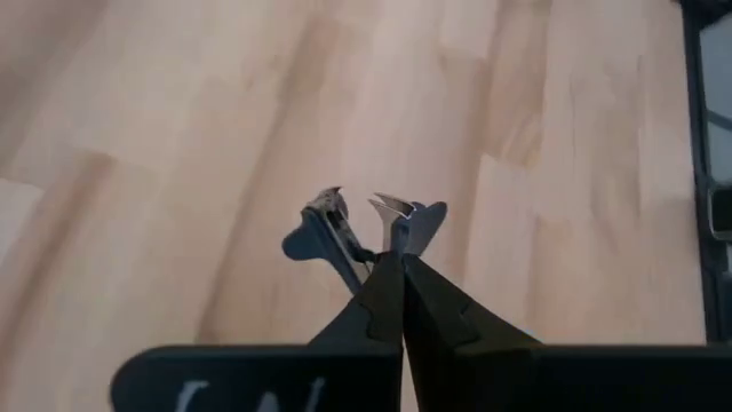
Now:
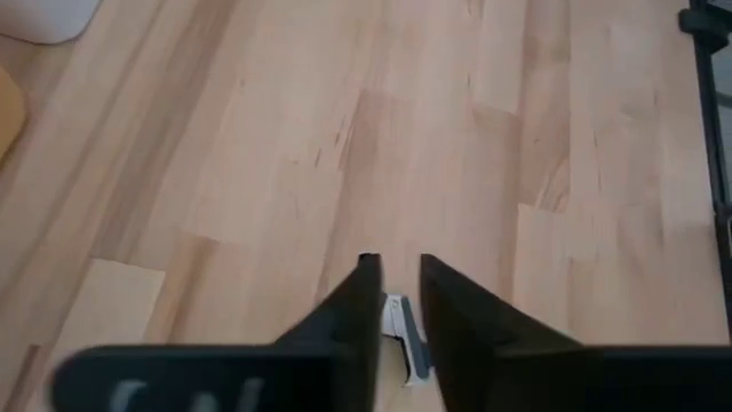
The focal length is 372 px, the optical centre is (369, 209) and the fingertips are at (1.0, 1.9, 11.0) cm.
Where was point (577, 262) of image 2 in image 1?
[544, 221]
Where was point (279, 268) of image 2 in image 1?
[191, 195]
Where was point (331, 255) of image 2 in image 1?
[256, 185]
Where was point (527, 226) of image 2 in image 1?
[490, 178]
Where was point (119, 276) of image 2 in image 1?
out of view
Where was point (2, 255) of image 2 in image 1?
out of view
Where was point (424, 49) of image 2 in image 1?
out of view
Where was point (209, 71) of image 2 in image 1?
out of view
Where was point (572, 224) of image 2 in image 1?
[541, 182]
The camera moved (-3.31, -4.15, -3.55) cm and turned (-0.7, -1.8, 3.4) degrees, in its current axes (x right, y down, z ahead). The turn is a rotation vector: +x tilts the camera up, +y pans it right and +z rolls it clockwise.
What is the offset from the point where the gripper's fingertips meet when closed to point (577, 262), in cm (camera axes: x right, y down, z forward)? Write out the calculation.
Same point in image 1: (544, 221)
Lens distortion: small
Corrected for the turn = (544, 221) rotated by (0.7, 1.8, -3.4) degrees = (559, 206)
Parallax in y = 206 − 262 = -56 px
Pixels from centre = 206 − 209 = -3 px
Depth = (focal length × move down − pixels from centre × move ahead) ÷ parallax = (372 × (-4.15) − (-3) × (-3.55)) ÷ (-56) = (-1543.8 − 10.65) ÷ (-56) = -1554.45 ÷ (-56) = 27.8 cm
Right of the camera = (x − centre x) × depth ÷ focal length = (577 − 369) × 27.8 ÷ 372 = 15.5 cm
Down from the camera = (y − centre y) × depth ÷ focal length = (262 − 209) × 27.8 ÷ 372 = 4.0 cm
Offset = (right, down, depth) − fingertips = (15.5, 4.0, 27.8) − (1.0, 1.9, 11.0) = (14.5, 2.1, 16.8) cm
Between the fingers? no
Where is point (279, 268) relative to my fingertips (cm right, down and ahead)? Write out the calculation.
Same point in image 1: (191, 195)
Lens distortion: small
Corrected for the turn = (191, 195) rotated by (0.7, 1.8, -3.4) degrees = (204, 201)
Parallax in x = 204 − 279 = -75 px
Pixels from centre = 204 − 369 = -165 px
Depth = (focal length × move right − pixels from centre × move ahead) ÷ parallax = (372 × (-3.31) − (-165) × (-3.55)) ÷ (-75) = (-1231.32 − 585.75) ÷ (-75) = -1817.07 ÷ (-75) = 24.2 cm
Right of the camera = (x − centre x) × depth ÷ focal length = (279 − 369) × 24.2 ÷ 372 = -5.9 cm
Down from the camera = (y − centre y) × depth ÷ focal length = (268 − 209) × 24.2 ÷ 372 = 3.8 cm
Offset = (right, down, depth) − fingertips = (-5.9, 3.8, 24.2) − (1.0, 1.9, 11.0) = (-6.9, 1.9, 13.2) cm
Between the fingers? no
